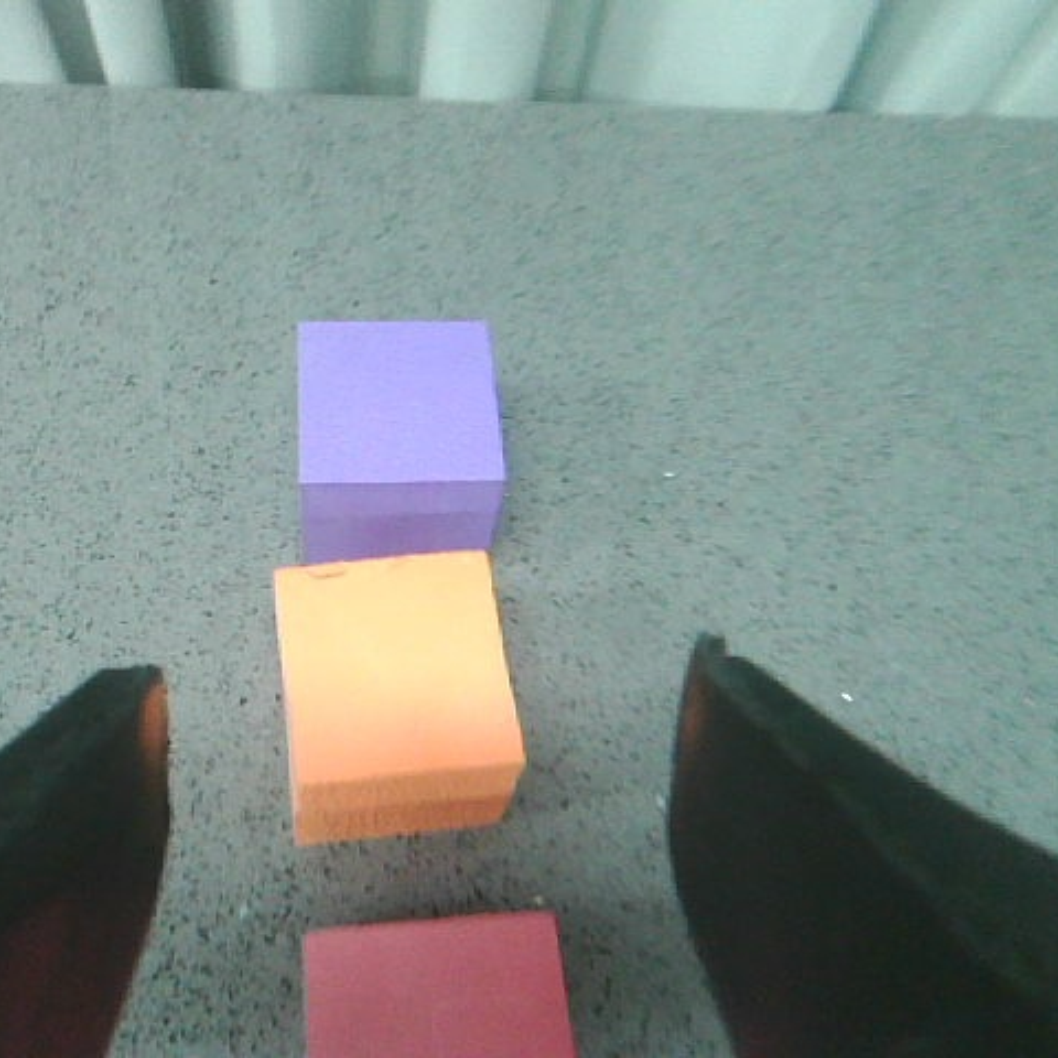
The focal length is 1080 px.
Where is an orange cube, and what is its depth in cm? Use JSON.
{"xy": [402, 710], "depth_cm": 27.3}
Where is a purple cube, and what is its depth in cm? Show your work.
Location: (402, 474)
Edge pixels: (300, 443), (500, 439)
Size in the image = sqrt((500 - 300)^2 + (443 - 439)^2) = 200 px
Actual size ≈ 5.9 cm
Distance = focal length * actual size / size in the image = 1080 * 5.9 / 200 = 31.9 cm
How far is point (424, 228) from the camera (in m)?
0.45
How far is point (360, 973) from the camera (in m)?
0.24
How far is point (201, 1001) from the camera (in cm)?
28.8
